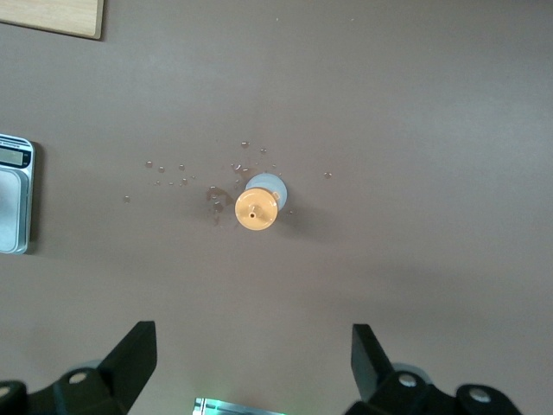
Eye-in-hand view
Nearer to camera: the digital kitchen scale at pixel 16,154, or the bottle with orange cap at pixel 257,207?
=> the bottle with orange cap
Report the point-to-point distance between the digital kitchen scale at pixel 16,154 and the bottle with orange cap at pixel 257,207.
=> roughly 450 millimeters
